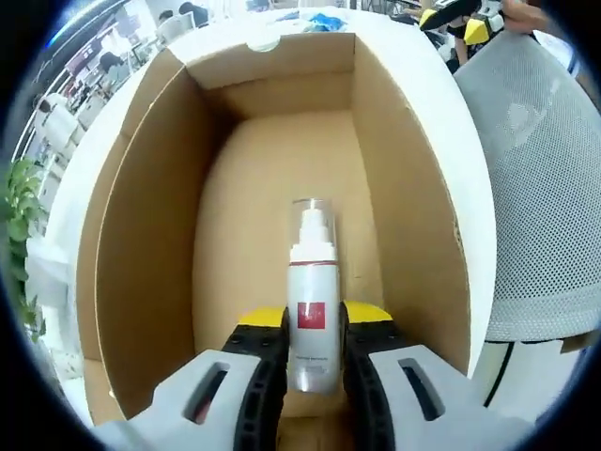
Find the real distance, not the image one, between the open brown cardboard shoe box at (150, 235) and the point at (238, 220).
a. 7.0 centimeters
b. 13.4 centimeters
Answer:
a.
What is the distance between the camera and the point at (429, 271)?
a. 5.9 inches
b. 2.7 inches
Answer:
b.
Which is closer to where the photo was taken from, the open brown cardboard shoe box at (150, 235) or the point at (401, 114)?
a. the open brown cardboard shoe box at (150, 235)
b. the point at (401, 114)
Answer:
b.
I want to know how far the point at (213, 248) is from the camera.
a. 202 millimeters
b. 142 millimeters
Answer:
b.
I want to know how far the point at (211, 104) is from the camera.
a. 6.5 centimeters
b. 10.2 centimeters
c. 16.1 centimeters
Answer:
c.
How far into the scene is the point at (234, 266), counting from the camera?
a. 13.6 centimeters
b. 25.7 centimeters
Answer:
a.
